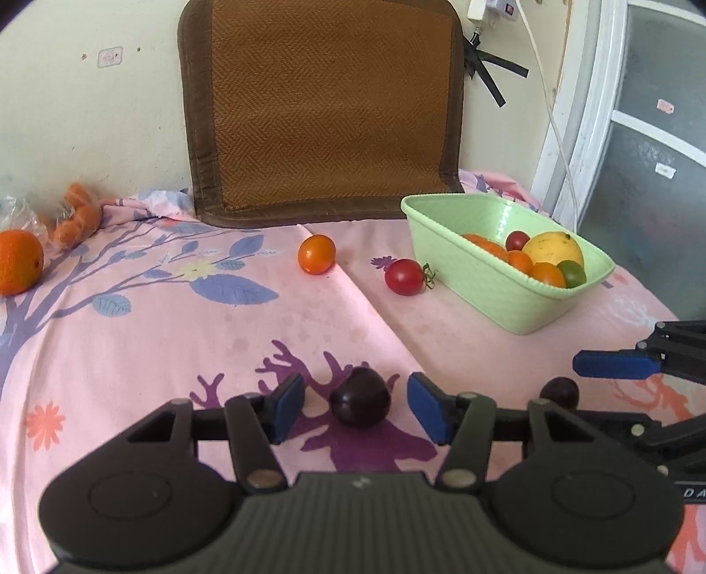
Operator: Sorting items by how far they are from the camera, closest first, does the dark plum come after the small orange fruit at (317,254)?
Robot: No.
Operator: Sweeping upward from the bottom border of the picture, would the dark plum be reached before the red tomato at (404,277)?
Robot: Yes.
Operator: With a gradient filter shading the upper part of the frame, which of the dark plum or the red tomato at (404,277) receives heavier shading?
Robot: The red tomato.
